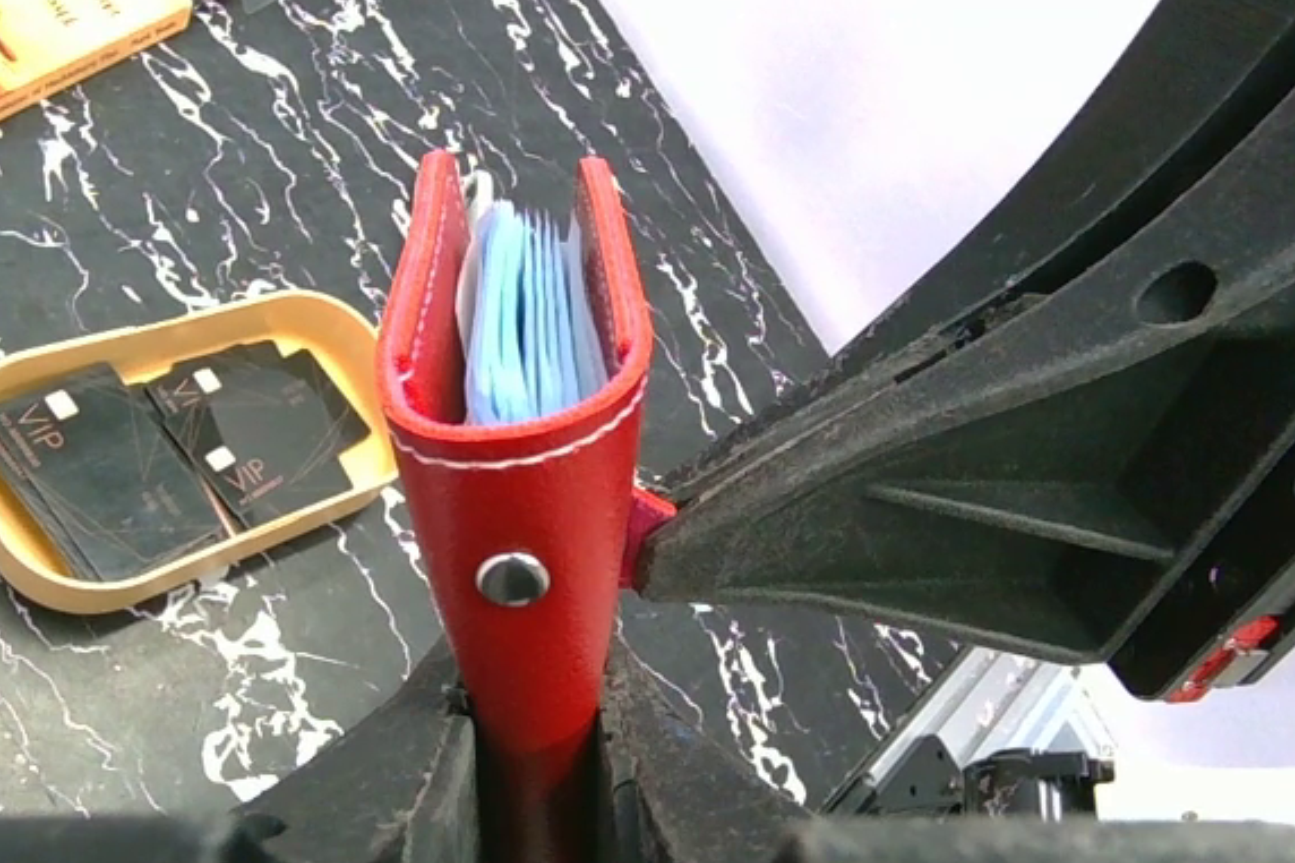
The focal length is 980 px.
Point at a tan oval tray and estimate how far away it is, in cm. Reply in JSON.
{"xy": [309, 322], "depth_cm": 47.1}
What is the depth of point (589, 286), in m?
0.107
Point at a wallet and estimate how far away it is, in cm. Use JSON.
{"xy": [521, 506], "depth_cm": 8.6}
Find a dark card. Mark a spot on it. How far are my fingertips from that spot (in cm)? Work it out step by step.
Where the fingertips would meet: at (539, 642), depth ≈ 14.9 cm
Dark card: at (96, 454), depth ≈ 39.2 cm
Forward = object depth - fingertip depth = 39.2 - 14.9 = 24.3 cm
Right of the fingertips ≈ -18.2 cm
Down from the fingertips ≈ -4.6 cm
Distance = sqrt(forward^2 + right^2 + down^2) = sqrt(24.3^2 + (-18.2)^2 + (-4.6)^2) = 30.7 cm
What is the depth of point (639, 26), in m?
0.758
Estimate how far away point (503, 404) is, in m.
0.094
